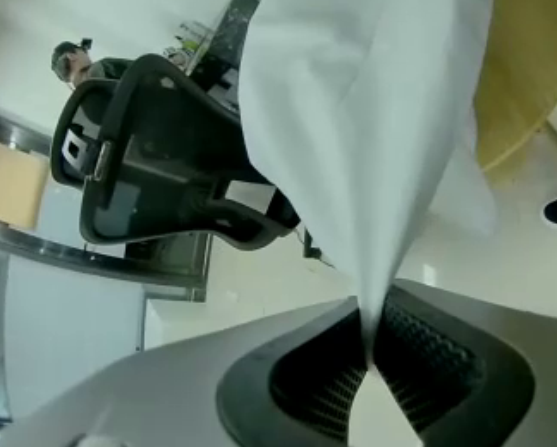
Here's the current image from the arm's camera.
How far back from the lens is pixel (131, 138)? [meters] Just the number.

0.614

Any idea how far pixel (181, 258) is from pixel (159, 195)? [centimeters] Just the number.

213.5

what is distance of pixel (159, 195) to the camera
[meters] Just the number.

0.768

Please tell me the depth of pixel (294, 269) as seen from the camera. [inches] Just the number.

62.7

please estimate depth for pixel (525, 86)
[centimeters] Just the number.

15.8

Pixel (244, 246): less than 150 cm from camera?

Yes

